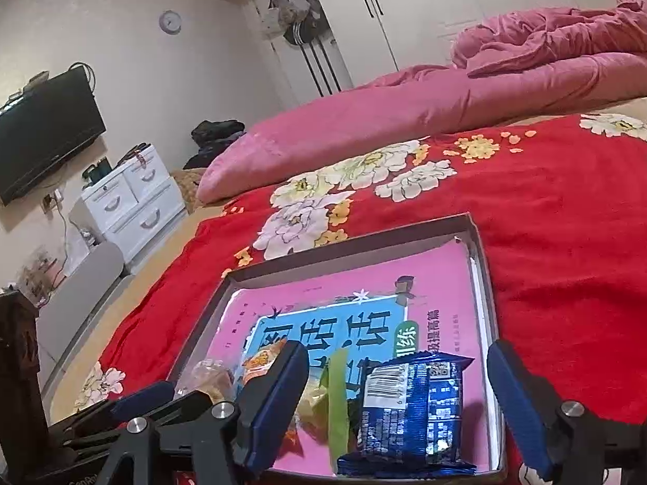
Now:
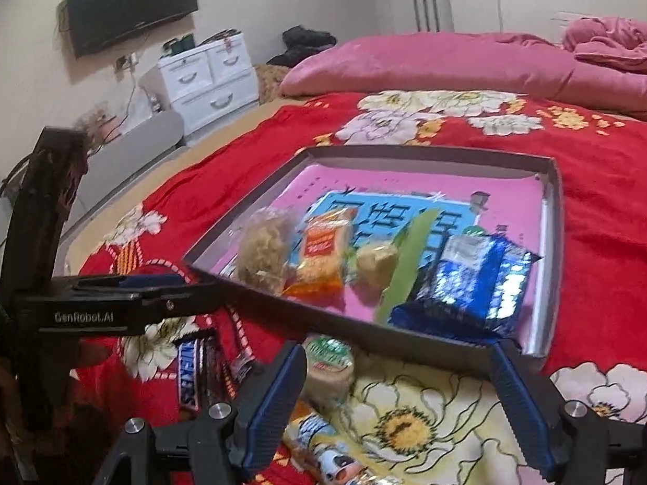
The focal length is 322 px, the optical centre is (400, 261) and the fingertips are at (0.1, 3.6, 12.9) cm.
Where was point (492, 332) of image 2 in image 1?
[437, 465]
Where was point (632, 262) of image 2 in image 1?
[581, 303]
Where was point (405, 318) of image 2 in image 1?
[351, 468]
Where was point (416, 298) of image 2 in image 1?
[355, 447]
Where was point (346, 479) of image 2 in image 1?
out of view
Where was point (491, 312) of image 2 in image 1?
[429, 448]
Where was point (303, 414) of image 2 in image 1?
out of view
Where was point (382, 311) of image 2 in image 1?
[331, 459]
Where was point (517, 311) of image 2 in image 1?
[457, 438]
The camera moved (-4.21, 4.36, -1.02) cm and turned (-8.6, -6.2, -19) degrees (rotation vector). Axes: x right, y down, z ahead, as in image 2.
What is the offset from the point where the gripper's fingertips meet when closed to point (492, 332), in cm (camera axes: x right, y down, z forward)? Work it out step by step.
In image 1: (437, 465)
Lens distortion: too large to triangulate
Depth ≈ 15.0 cm
Right of the camera ≈ 4.5 cm
Down from the camera ≈ 3.5 cm
Offset = (right, down, depth) − fingertips = (4.5, 3.5, 15.0) − (0.1, 3.6, 12.9) = (4.4, -0.1, 2.1) cm
Between the fingers? no
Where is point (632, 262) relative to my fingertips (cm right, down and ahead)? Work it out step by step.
In image 1: (581, 303)
Lens distortion: too large to triangulate
Depth ≈ 20.1 cm
Right of the camera ≈ 17.9 cm
Down from the camera ≈ 0.1 cm
Offset = (right, down, depth) − fingertips = (17.9, 0.1, 20.1) − (0.1, 3.6, 12.9) = (17.8, -3.5, 7.2) cm
Between the fingers? no
